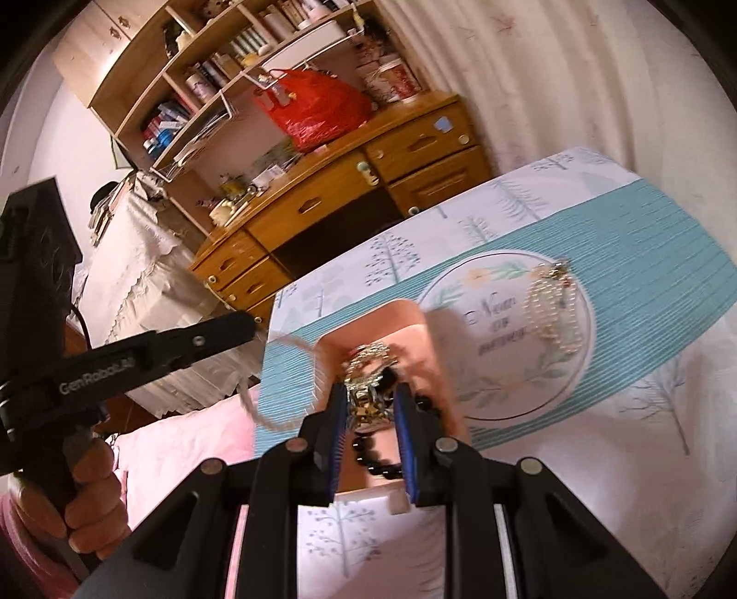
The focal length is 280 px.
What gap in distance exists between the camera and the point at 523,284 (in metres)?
0.26

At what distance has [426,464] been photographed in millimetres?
67

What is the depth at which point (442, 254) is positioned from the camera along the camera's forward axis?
352mm

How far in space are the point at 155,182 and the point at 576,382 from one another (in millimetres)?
1418

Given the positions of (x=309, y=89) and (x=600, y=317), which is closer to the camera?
(x=600, y=317)

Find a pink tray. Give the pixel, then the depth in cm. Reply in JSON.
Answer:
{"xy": [417, 322], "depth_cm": 30.3}

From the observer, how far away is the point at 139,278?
970 millimetres

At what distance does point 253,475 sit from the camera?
0.204ft

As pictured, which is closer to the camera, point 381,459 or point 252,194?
point 381,459

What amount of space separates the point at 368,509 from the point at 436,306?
224 mm

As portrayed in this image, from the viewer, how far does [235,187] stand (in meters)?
1.18

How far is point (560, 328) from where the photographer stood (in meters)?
0.22

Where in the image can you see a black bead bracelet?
(363, 458)

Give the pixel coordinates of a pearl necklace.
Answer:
(552, 313)

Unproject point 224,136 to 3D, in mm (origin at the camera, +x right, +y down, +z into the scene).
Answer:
(-715, -885, 1037)

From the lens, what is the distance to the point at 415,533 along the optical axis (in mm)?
181

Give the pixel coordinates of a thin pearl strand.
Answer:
[281,382]

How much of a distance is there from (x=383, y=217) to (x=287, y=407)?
0.77m

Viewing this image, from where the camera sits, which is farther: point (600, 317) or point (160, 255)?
point (160, 255)

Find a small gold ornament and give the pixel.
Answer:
(366, 405)

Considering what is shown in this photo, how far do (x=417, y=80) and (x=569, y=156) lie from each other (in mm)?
765

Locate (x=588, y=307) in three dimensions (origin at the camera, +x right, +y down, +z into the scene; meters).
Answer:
(0.207, -0.009, 0.208)
